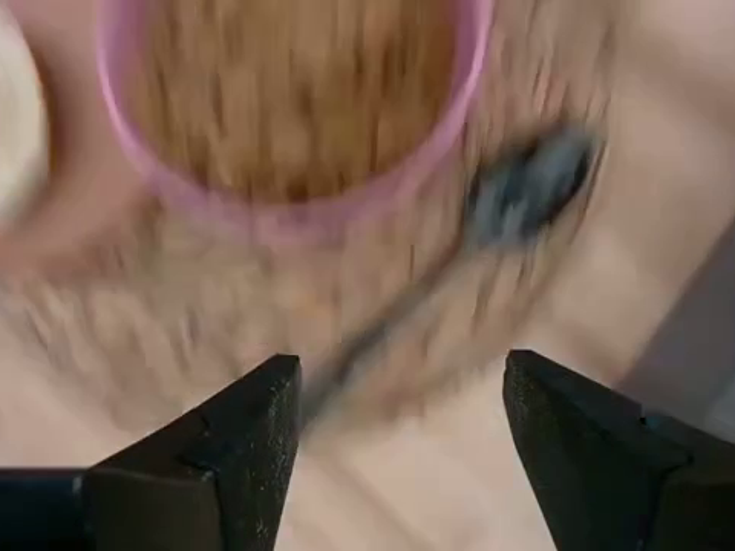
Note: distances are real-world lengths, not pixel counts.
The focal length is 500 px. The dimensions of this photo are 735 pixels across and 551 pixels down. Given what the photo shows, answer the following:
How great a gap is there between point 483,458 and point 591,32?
0.223 m

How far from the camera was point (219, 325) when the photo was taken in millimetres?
261

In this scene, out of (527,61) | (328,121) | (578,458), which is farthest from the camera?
(527,61)

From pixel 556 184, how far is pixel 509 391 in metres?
0.177

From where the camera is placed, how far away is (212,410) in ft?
0.239

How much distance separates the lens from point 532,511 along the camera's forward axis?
0.255 m

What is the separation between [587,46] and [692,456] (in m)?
0.242

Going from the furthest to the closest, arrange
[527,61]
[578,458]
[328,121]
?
[527,61], [328,121], [578,458]

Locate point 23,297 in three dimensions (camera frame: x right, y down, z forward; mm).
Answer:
(-192, 12, 270)

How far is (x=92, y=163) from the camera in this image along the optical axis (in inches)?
10.26

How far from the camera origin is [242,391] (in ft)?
0.266

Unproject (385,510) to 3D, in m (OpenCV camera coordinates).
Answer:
(0.009, 0.126, 0.261)

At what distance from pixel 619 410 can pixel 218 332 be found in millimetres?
222

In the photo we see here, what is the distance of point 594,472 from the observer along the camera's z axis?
0.234ft

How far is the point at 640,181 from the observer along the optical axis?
24.9cm

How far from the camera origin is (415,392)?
0.835 feet

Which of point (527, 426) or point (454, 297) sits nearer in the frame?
point (527, 426)

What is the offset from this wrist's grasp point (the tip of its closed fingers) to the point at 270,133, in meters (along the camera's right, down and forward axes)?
(-0.048, -0.075, 0.085)

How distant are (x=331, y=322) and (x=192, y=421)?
0.614 ft

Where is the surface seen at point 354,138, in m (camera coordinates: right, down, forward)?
(-0.005, -0.055, 0.198)

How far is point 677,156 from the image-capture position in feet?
0.813

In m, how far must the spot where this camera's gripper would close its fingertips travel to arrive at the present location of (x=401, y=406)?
0.154

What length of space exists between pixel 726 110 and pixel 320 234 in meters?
0.213

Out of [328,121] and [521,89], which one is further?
[521,89]

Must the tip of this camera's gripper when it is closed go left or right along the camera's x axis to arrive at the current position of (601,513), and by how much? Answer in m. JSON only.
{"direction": "right", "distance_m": 0.024}

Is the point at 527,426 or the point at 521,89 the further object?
the point at 521,89

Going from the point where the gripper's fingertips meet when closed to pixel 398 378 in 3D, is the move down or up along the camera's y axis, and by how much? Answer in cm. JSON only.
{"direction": "down", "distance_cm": 3.4}
